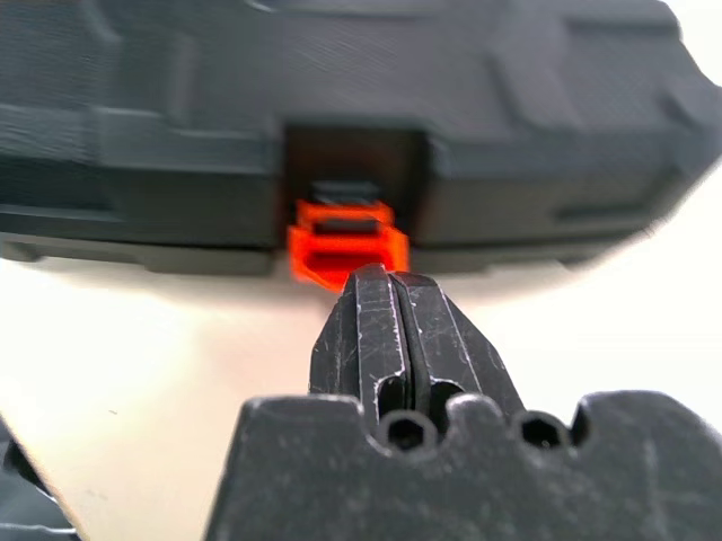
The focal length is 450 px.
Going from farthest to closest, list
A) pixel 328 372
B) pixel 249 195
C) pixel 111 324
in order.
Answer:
pixel 111 324, pixel 249 195, pixel 328 372

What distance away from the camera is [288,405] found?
0.165 ft

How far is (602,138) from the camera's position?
11.8 cm

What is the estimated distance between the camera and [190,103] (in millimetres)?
104

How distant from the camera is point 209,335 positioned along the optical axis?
0.437 ft

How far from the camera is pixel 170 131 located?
10.2 cm

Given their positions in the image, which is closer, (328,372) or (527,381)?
(328,372)

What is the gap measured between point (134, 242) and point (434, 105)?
89mm

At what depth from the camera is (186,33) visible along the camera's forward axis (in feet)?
0.366

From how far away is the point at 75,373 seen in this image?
0.125 metres

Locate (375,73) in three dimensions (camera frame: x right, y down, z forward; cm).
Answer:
(0.4, -4.9, 11.3)

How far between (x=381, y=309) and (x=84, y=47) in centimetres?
9.9

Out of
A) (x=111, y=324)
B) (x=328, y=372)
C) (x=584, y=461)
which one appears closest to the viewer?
(x=584, y=461)

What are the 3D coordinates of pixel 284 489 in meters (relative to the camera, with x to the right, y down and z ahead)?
(-0.007, 0.021, 0.042)

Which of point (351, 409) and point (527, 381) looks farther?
point (527, 381)

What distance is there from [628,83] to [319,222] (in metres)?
0.096

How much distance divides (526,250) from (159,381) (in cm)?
12.0

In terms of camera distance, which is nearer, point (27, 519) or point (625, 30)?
point (27, 519)

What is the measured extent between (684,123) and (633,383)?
8.3 cm

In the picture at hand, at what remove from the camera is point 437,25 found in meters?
0.122

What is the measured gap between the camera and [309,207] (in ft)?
0.384

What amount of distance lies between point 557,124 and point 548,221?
30 mm

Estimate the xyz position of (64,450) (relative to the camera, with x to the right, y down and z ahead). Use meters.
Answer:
(-0.078, 0.048, 0.117)
